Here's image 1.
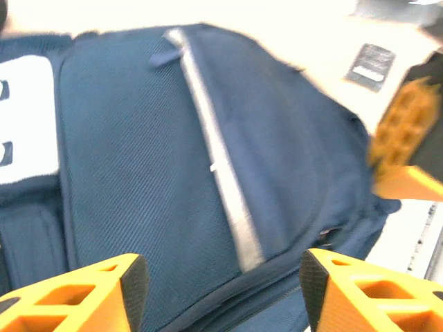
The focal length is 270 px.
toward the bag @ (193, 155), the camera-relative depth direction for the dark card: closer
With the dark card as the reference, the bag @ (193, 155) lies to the left in the picture.
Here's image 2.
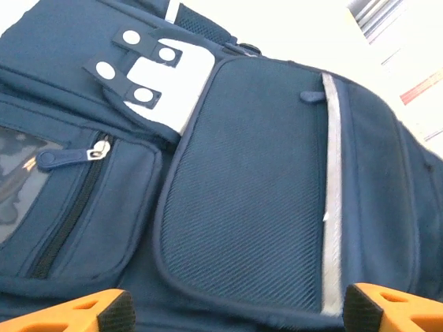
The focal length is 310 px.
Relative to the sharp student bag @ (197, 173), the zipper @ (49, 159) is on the left in the image.
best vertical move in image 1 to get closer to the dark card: up
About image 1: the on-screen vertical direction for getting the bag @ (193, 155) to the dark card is up
